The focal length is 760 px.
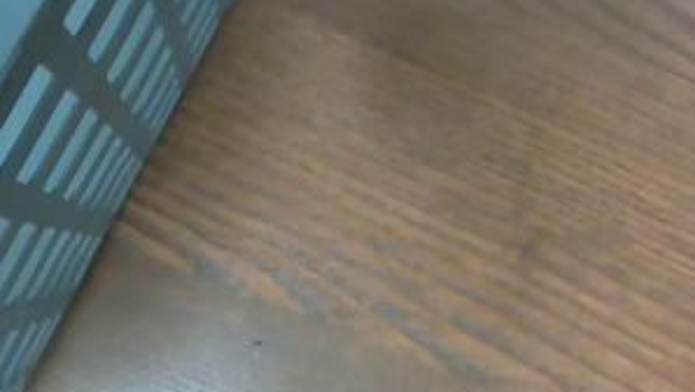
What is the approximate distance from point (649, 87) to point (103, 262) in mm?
299

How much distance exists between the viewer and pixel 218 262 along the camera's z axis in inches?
15.01

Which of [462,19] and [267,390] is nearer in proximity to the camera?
[267,390]

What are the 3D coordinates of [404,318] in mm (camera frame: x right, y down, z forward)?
(29, 62, 382)

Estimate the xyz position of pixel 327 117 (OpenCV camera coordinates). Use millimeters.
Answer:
(-10, -41, 394)

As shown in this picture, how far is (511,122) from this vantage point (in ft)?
1.306

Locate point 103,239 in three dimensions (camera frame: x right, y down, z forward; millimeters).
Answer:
(-119, 21, 375)

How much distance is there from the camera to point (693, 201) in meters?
0.397

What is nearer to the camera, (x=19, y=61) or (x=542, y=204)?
(x=19, y=61)

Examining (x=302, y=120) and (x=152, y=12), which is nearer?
(x=152, y=12)

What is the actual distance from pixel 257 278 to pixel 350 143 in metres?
0.084

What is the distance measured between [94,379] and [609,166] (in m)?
0.283

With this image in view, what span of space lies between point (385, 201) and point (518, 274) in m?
0.078

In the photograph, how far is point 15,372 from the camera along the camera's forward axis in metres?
0.302

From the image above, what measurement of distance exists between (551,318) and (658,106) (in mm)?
130

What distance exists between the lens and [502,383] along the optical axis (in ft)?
1.246

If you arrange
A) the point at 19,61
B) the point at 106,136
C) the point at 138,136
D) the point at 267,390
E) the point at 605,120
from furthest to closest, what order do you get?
the point at 605,120, the point at 267,390, the point at 138,136, the point at 106,136, the point at 19,61

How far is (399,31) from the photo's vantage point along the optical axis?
1.319 feet

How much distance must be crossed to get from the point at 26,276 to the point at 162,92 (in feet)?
0.333

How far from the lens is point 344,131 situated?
1.290 feet

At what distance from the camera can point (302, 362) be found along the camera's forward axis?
1.235ft

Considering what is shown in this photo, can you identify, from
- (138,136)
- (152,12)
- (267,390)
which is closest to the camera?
(152,12)

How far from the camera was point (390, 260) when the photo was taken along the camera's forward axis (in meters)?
0.385
